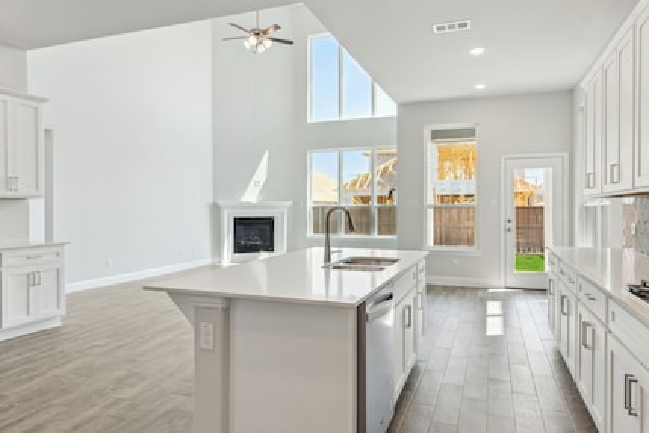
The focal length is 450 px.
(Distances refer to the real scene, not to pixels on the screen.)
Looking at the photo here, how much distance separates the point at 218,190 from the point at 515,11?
7262 mm

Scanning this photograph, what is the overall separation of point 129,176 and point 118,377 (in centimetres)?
494

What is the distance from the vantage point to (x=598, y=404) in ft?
7.70

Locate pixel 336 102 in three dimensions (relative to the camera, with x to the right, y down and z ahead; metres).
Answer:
(0.28, -2.63, 10.23)

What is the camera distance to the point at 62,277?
4732 millimetres

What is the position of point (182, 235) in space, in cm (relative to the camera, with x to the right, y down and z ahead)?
(-282, 37, 885)

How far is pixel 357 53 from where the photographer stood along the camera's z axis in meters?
4.95

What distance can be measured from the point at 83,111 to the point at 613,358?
7134 mm

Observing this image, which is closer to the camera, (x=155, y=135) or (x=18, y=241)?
(x=18, y=241)

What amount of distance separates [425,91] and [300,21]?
5.41 metres

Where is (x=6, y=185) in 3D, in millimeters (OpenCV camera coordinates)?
(-3157, -310, 4452)

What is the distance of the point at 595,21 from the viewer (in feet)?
13.3

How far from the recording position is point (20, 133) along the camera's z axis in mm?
4571

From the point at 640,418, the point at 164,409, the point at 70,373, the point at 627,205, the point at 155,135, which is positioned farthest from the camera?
the point at 155,135

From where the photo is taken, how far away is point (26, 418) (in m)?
2.71

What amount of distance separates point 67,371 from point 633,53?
4.47 m

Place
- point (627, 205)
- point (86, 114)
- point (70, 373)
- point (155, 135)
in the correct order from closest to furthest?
point (70, 373) → point (627, 205) → point (86, 114) → point (155, 135)

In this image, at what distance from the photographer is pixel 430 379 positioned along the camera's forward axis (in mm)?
3332

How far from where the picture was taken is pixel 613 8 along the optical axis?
12.4ft

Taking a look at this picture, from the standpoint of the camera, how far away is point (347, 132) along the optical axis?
998cm

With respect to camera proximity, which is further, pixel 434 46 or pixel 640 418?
pixel 434 46

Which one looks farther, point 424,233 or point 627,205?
point 424,233

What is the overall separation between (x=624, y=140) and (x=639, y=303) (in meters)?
1.49
